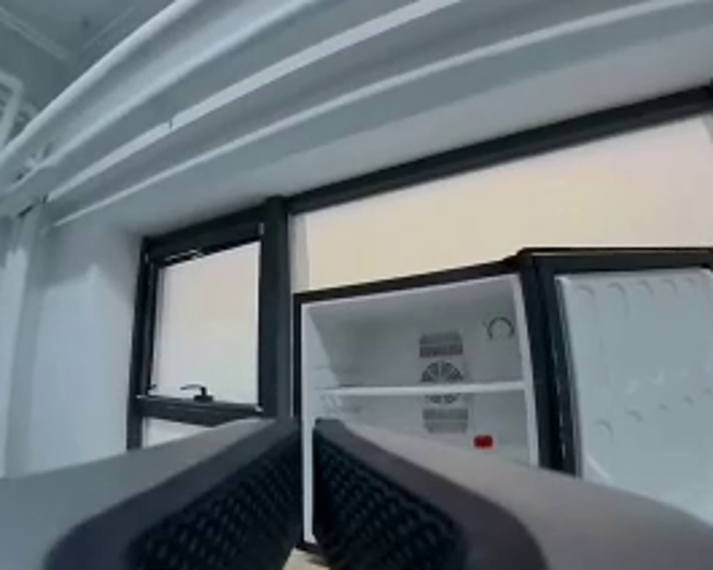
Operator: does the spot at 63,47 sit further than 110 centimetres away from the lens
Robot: Yep
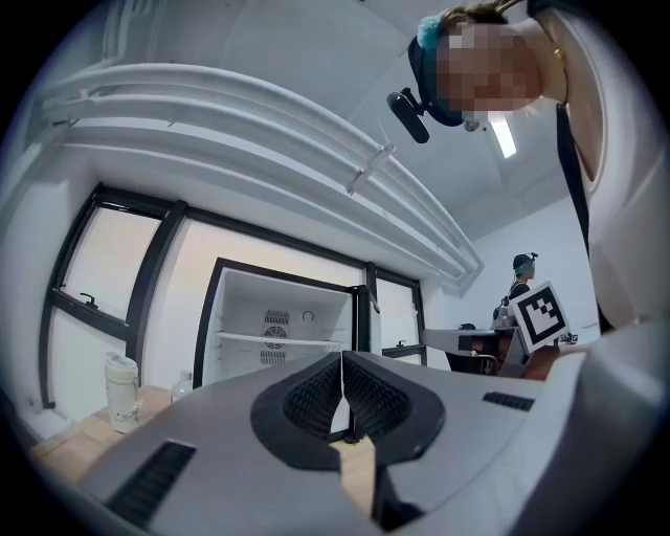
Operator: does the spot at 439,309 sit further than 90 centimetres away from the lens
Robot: Yep
